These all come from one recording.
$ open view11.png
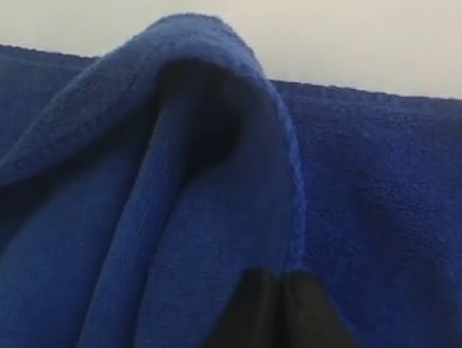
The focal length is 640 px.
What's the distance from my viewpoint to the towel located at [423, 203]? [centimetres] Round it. 17 centimetres
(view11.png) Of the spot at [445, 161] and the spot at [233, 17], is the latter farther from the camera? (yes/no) yes
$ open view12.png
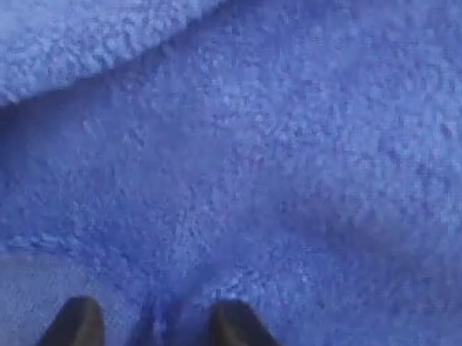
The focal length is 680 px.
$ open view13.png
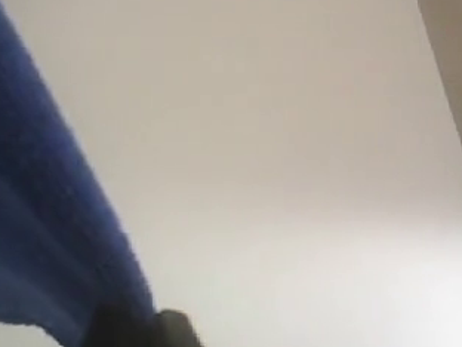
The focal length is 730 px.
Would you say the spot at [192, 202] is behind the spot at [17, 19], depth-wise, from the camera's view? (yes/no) yes
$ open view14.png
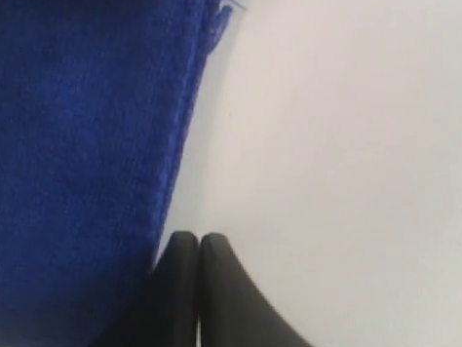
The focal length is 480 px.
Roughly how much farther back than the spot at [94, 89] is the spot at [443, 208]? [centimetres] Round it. 3 centimetres
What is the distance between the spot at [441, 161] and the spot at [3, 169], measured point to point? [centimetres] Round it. 12 centimetres
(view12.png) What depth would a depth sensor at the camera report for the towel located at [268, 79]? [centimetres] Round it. 11 centimetres
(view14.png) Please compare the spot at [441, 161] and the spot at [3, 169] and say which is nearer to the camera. the spot at [3, 169]
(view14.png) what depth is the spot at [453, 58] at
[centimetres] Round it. 14 centimetres
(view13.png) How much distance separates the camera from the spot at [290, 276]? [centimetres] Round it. 35 centimetres
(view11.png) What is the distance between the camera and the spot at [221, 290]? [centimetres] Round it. 17 centimetres
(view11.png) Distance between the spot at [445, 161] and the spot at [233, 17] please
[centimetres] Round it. 9 centimetres
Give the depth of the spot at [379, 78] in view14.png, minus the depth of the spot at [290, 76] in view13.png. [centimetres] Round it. -22 centimetres
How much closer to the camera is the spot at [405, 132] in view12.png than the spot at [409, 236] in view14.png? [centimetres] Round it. 4 centimetres
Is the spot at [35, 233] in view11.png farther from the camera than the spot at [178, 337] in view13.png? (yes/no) yes
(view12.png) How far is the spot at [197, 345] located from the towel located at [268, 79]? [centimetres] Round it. 5 centimetres
